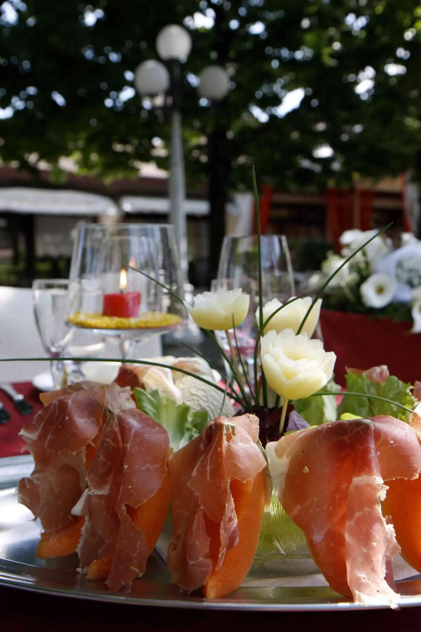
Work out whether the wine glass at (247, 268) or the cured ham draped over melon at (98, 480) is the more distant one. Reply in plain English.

That's the wine glass.

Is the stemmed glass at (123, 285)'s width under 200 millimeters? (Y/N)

Y

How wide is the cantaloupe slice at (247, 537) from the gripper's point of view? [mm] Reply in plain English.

I'd say 34 millimeters.

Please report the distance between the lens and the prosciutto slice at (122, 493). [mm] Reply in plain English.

About 590 millimeters.

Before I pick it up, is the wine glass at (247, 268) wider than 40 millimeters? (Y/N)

Y

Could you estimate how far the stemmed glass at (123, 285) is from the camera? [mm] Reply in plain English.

1009 millimeters.

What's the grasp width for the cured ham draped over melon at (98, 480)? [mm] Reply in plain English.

I'd put it at 98 millimeters.

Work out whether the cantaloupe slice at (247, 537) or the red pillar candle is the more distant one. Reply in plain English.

It's the red pillar candle.

